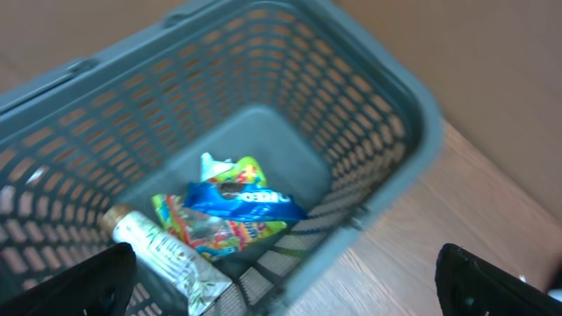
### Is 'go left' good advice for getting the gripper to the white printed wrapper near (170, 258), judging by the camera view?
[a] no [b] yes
[b] yes

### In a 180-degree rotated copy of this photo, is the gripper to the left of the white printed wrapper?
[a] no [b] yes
[b] yes

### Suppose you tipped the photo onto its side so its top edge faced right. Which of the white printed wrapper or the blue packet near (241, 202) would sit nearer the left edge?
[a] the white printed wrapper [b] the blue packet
[a] the white printed wrapper

